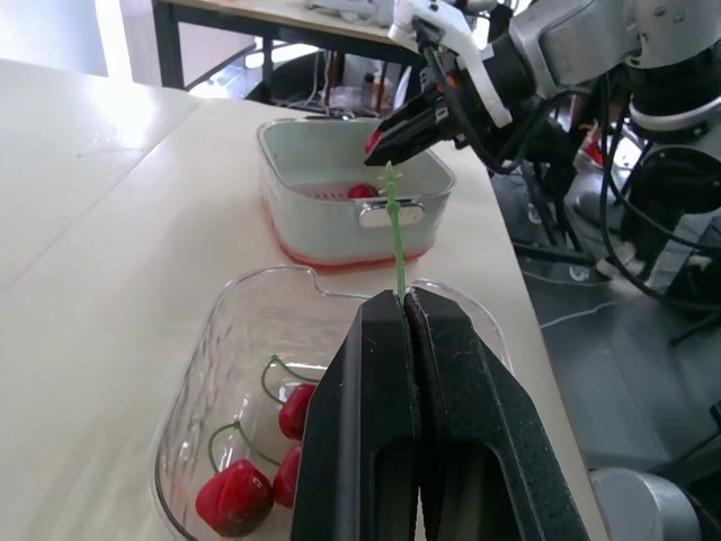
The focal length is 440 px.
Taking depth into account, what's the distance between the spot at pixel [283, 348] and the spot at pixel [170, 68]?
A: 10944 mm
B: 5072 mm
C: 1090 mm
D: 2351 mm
C
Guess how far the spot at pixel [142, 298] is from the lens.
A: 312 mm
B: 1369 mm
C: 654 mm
A
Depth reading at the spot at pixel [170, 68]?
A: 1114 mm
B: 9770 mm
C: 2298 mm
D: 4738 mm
A
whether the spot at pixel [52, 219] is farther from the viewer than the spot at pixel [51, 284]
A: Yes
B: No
A
